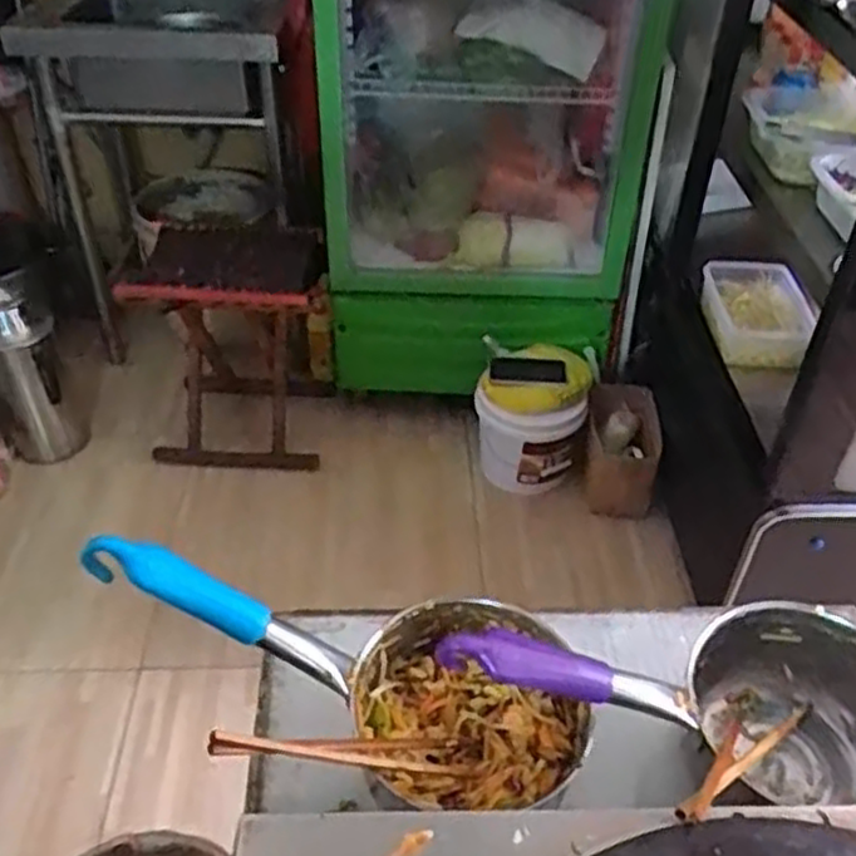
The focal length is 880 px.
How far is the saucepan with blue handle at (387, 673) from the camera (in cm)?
58.7
